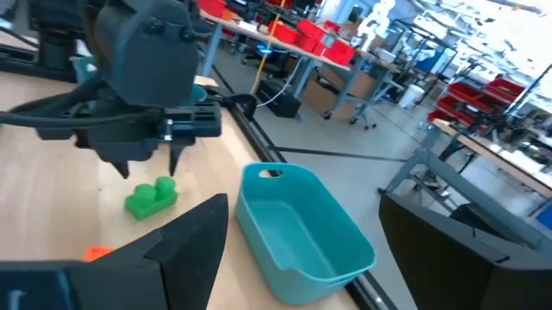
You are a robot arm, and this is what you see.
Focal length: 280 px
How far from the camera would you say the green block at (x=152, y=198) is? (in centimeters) It's about 35.3 cm away.
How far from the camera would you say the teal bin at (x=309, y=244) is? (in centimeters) It's about 43.9 cm away.
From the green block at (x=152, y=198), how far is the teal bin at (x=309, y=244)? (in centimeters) Roughly 24.1 cm.
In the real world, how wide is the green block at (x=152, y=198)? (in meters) Around 0.041 m, I'd say.
